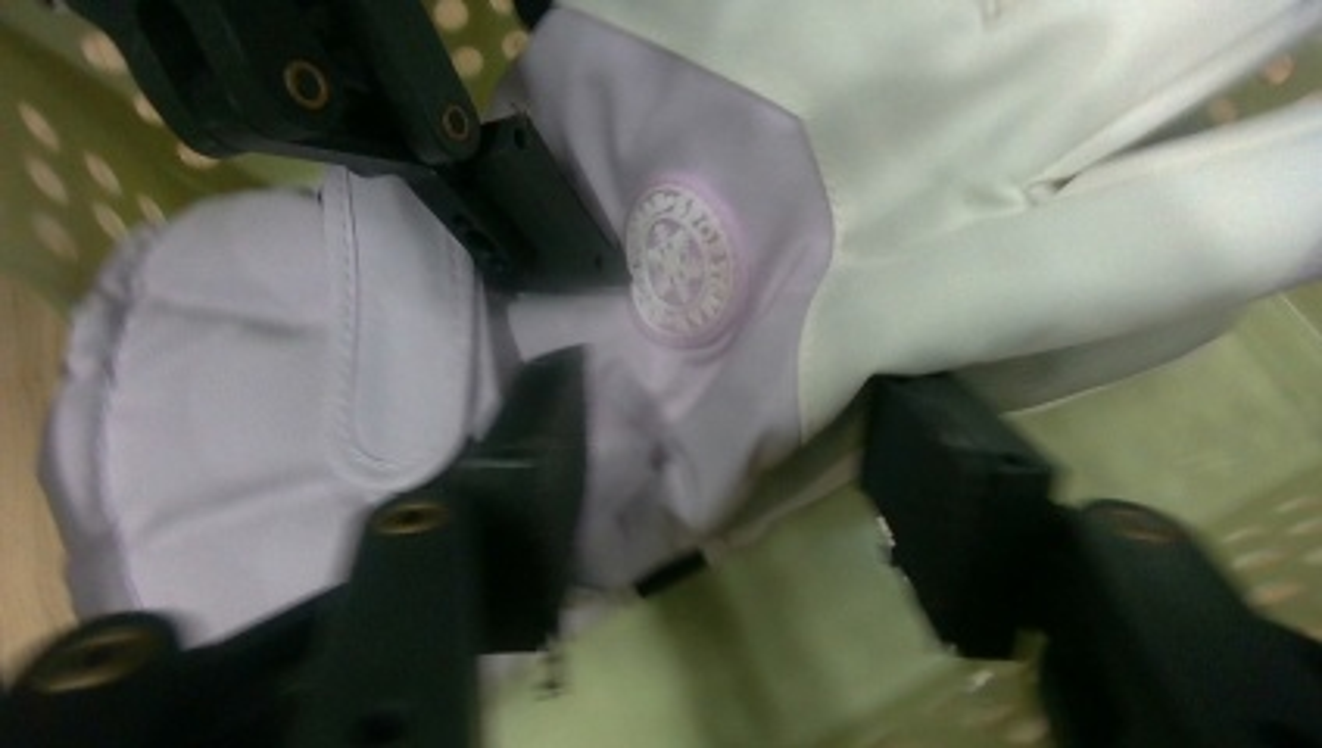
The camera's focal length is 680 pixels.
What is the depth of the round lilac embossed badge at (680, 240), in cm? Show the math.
Actual span ≈ 2.7 cm
Opposite edges: (672, 181), (695, 345)
Span in pixels = √((695 - 672)² + (345 - 181)²) = 166 px
Distance from the camera = focal length · actual span / span in pixels = 680 · 2.7 / 166 = 11.1 cm
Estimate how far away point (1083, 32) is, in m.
0.102
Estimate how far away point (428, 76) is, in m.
0.092
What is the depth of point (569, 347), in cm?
10.6
